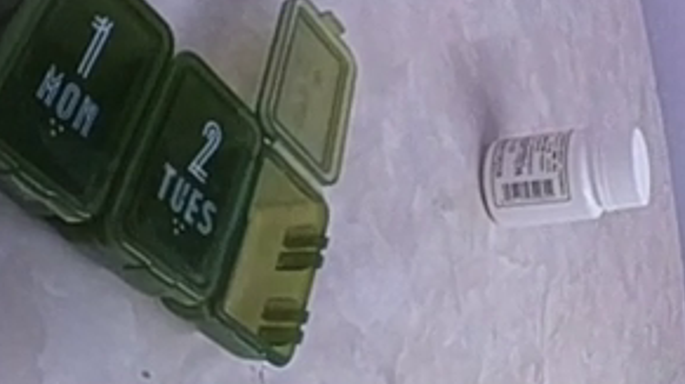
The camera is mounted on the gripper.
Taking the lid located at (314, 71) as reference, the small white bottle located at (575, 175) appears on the right side in the photo.
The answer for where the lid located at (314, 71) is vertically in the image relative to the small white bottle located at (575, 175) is up.
